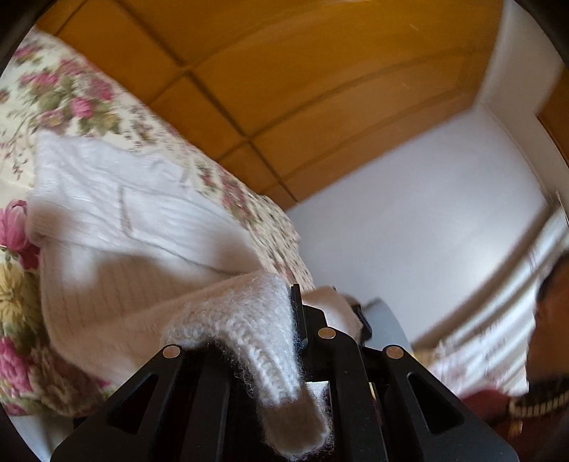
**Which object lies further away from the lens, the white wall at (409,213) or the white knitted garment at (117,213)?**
The white wall.

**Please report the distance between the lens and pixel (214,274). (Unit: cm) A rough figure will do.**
Approx. 35 cm.

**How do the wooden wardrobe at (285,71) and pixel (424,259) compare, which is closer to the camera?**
The wooden wardrobe at (285,71).

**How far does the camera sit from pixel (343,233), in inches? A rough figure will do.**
Approx. 54 in.

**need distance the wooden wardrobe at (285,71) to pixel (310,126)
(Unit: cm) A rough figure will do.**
Approx. 32 cm.

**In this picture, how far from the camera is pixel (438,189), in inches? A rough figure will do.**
Approx. 48 in.

